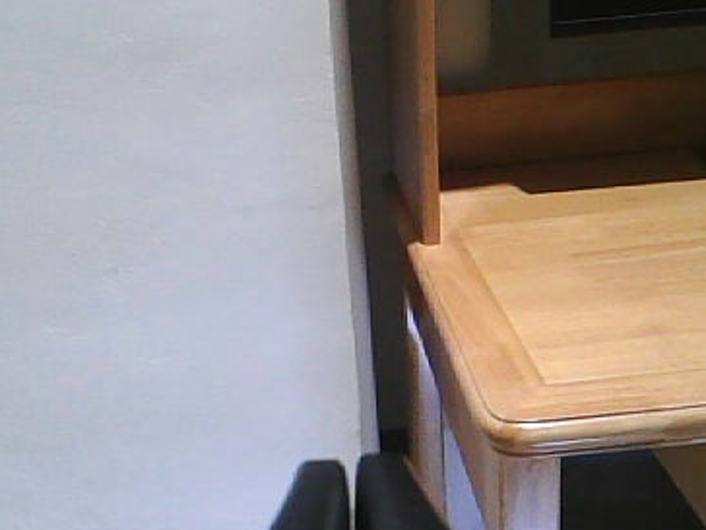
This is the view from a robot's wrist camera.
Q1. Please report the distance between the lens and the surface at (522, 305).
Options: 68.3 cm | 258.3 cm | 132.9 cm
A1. 68.3 cm

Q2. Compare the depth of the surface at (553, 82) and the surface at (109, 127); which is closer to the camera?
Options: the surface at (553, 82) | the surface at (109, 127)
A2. the surface at (109, 127)

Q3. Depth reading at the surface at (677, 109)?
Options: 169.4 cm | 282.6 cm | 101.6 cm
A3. 101.6 cm

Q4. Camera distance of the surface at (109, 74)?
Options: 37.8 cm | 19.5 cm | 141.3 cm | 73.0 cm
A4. 73.0 cm

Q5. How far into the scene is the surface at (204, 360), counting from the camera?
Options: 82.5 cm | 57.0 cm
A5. 82.5 cm

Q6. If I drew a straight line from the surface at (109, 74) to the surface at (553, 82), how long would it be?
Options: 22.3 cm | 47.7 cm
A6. 47.7 cm

